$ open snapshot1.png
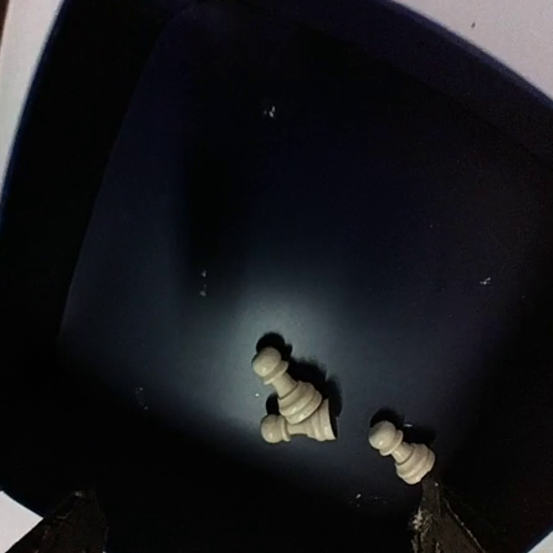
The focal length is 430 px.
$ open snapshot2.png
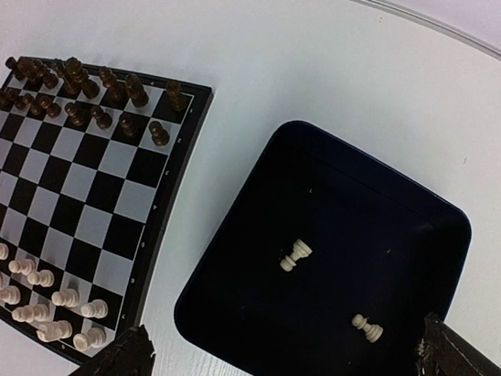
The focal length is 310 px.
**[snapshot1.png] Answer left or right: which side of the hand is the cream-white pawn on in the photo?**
Right.

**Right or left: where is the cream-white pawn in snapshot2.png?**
Right.

